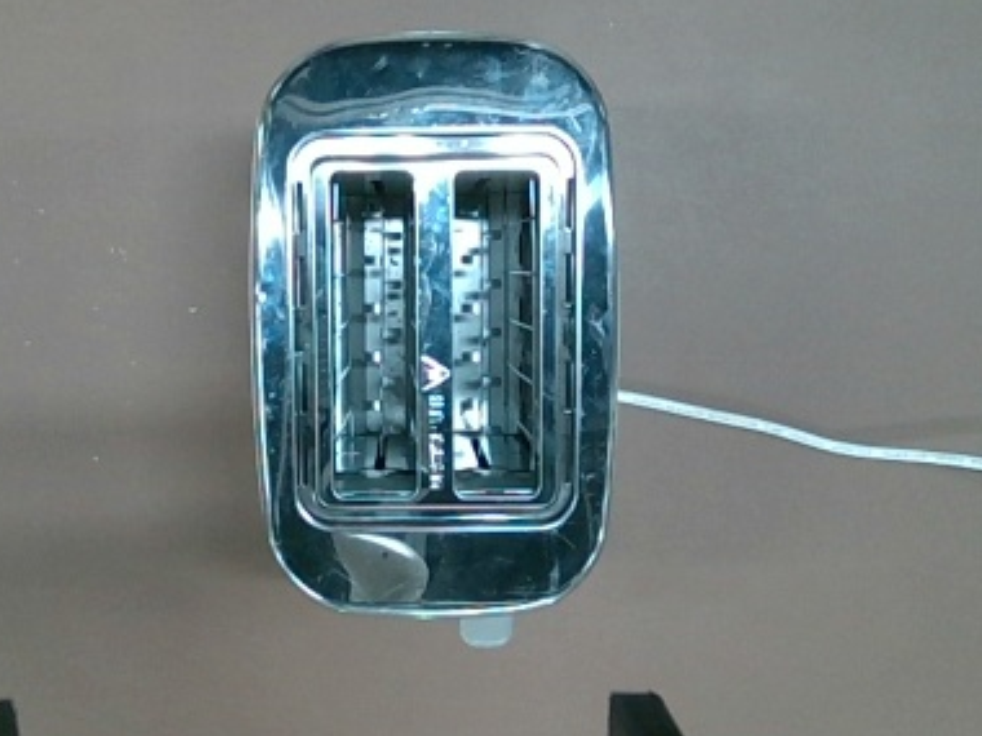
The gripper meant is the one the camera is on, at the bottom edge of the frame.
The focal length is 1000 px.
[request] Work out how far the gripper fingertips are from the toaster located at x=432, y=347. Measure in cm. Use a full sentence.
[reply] Right now, the toaster located at x=432, y=347 is 27.1cm from the gripper tips.
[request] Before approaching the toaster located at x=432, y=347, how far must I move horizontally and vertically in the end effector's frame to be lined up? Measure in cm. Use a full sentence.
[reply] Aligning the claw with the toaster located at x=432, y=347 in the end effector's frame takes 3.5cm right and 3.0cm up.
